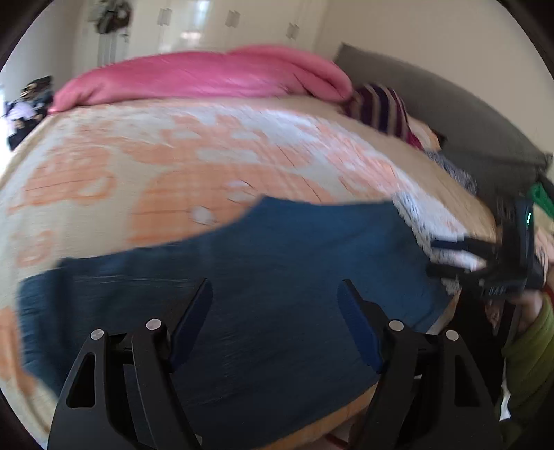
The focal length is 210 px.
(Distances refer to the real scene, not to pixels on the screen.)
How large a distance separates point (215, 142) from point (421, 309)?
1.419 feet

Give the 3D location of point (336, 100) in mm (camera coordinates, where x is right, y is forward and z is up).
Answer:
(387, 1127, 803)

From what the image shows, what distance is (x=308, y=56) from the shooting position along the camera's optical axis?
92.5cm

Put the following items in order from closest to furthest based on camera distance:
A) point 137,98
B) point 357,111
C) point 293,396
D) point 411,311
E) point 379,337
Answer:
point 379,337
point 293,396
point 411,311
point 137,98
point 357,111

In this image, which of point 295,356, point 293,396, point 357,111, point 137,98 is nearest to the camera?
point 293,396

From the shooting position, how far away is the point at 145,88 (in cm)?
51.8

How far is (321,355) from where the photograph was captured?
149 mm

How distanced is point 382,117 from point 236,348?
1.173m

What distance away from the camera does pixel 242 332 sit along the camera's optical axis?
0.487 ft

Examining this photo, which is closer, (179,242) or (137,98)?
(179,242)

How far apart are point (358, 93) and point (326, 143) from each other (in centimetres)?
87.4

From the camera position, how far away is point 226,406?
0.104m

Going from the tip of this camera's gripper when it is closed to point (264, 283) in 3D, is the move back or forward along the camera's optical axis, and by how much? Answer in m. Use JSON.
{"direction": "forward", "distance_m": 0.053}

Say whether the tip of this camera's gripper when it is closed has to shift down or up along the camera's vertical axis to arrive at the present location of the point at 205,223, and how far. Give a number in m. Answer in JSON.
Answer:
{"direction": "up", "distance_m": 0.040}

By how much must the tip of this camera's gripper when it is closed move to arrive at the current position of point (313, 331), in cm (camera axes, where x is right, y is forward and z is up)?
(3.3, 3.2, -5.3)

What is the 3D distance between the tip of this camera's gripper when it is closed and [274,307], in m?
0.051

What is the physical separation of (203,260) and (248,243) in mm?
49

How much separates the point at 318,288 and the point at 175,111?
0.560 m

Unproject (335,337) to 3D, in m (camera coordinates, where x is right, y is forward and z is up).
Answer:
(0.052, 0.162, -0.095)

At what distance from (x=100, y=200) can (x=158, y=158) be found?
0.125 m

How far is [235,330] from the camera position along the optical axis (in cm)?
14.8

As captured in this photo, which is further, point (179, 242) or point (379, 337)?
point (179, 242)

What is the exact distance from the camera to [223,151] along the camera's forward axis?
35.4cm

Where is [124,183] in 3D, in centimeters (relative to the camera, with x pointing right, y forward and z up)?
(-20.9, 23.6, 6.1)

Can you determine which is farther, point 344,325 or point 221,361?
point 344,325

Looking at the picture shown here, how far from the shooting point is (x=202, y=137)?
0.377 metres

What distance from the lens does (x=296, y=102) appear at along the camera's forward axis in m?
0.859
